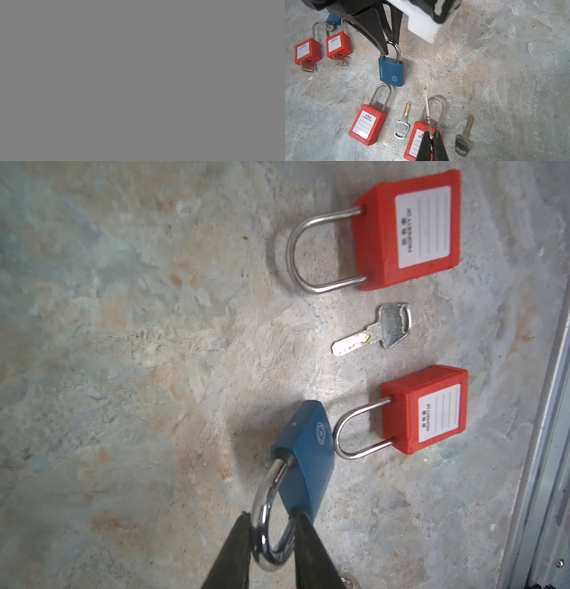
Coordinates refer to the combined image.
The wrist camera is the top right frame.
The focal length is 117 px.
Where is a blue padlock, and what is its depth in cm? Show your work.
Location: (391, 71)
Endpoints: (378, 63), (403, 63)
Size in pixels = 403 − 378 = 25 px
Actual size ≈ 4.2 cm
Depth = focal length × actual size / size in pixels = 117 × 4.2 / 25 = 19.7 cm
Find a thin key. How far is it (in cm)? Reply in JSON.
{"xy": [427, 103], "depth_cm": 18.4}
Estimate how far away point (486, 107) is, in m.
0.178
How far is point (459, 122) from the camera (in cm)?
17.7
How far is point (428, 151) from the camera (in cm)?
7.2
